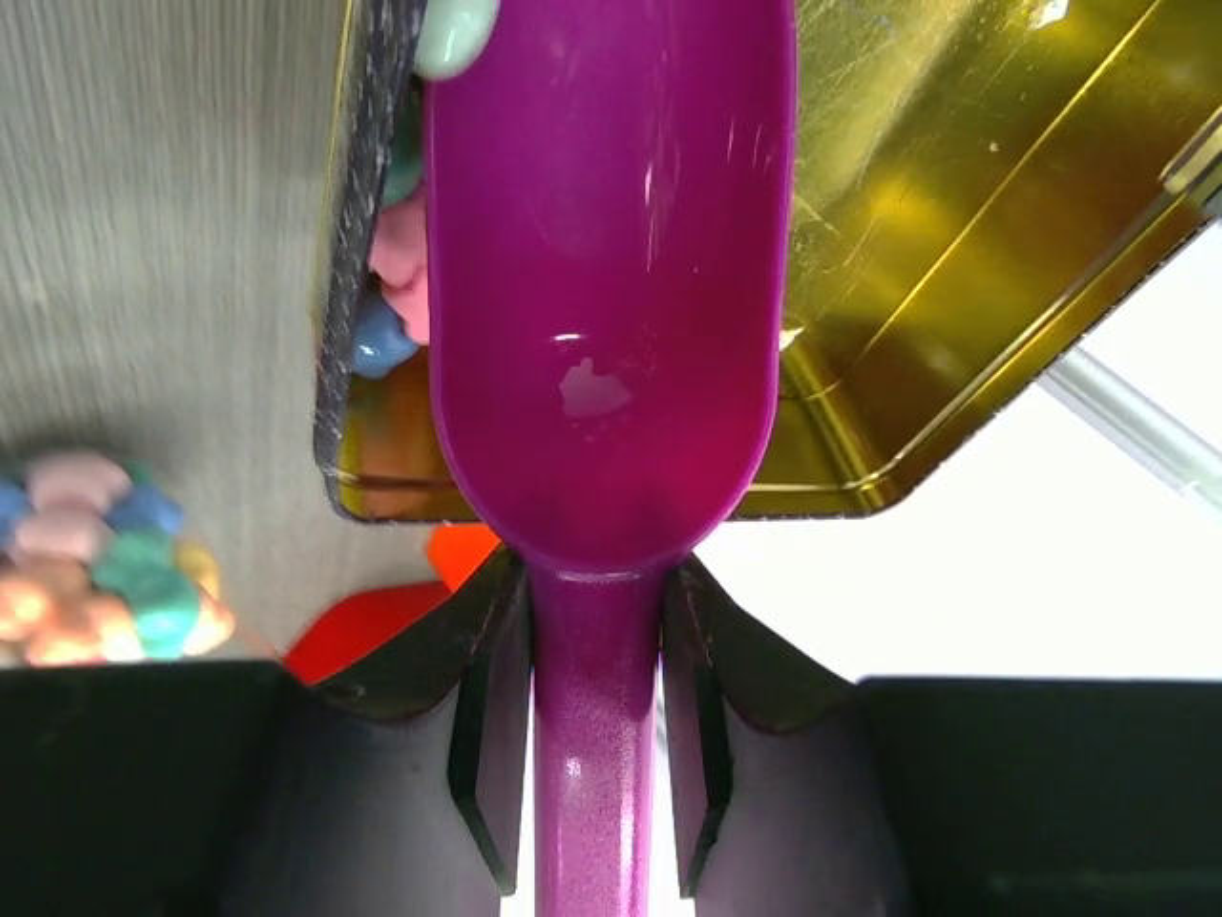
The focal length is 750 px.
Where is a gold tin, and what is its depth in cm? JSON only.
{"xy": [1007, 157], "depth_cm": 19.0}
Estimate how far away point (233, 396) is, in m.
0.246
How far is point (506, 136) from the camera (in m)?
0.112
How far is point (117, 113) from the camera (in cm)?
15.9
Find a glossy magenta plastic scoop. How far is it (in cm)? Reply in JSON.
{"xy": [608, 153], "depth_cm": 11.3}
